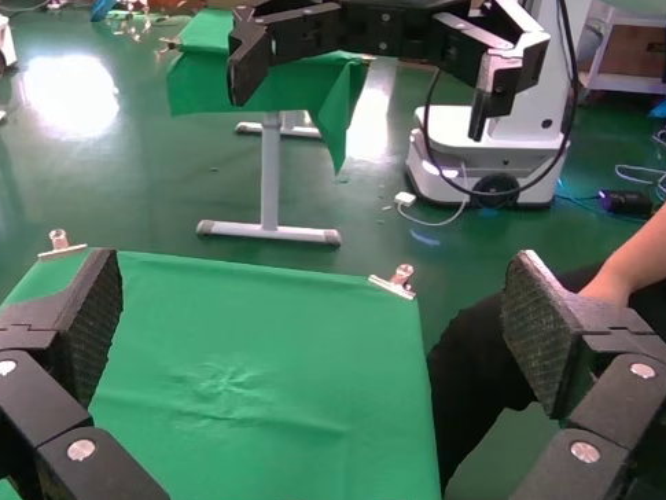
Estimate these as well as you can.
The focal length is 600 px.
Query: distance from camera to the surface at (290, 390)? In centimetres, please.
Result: 76.4
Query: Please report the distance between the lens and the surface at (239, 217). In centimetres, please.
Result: 228.3
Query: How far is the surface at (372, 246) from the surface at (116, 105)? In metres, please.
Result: 1.730
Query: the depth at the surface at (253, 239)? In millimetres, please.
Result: 2143
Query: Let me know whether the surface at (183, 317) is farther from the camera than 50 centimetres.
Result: yes
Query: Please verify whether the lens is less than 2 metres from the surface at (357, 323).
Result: yes
